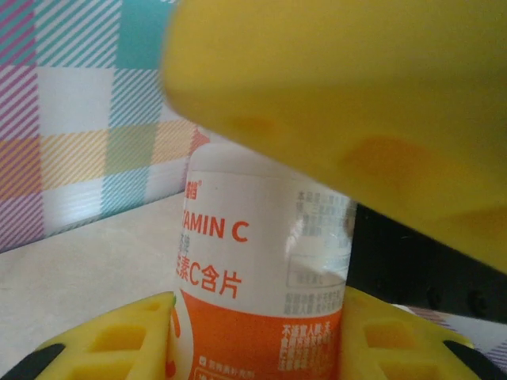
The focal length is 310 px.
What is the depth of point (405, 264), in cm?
11.1
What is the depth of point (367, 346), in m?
0.067
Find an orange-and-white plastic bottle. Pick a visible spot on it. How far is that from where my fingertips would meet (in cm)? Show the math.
Where the fingertips would meet: pixel (251, 308), depth ≈ 9.3 cm
Orange-and-white plastic bottle: pixel (261, 261), depth ≈ 6.5 cm
Ahead = object depth - fingertip depth = 6.5 - 9.3 = -2.8 cm
Right of the fingertips ≈ 0.2 cm
Down from the fingertips ≈ -2.0 cm
Total distance = sqrt(ahead^2 + right^2 + down^2) = sqrt((-2.8)^2 + 0.2^2 + (-2.0)^2) = 3.4 cm
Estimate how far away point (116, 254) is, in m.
0.481
